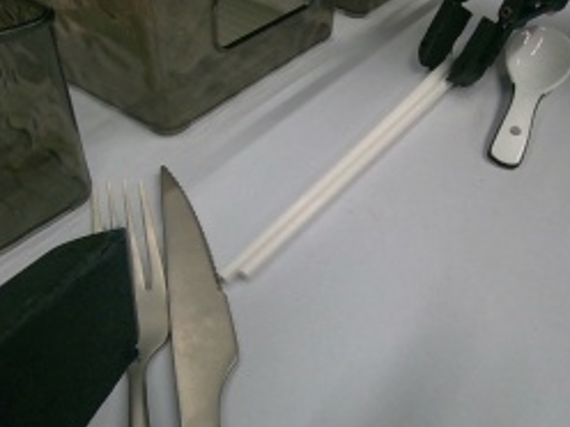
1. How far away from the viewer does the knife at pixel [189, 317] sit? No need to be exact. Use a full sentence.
In this image, the depth of the knife at pixel [189, 317] is roughly 18 centimetres.
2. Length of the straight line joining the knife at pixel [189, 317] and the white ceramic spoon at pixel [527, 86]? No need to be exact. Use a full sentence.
The distance from the knife at pixel [189, 317] to the white ceramic spoon at pixel [527, 86] is 24 centimetres.
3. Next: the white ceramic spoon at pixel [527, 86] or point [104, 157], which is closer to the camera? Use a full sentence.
Comparing the white ceramic spoon at pixel [527, 86] with point [104, 157], the nearer to the camera is point [104, 157].
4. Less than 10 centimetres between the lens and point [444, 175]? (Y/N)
N
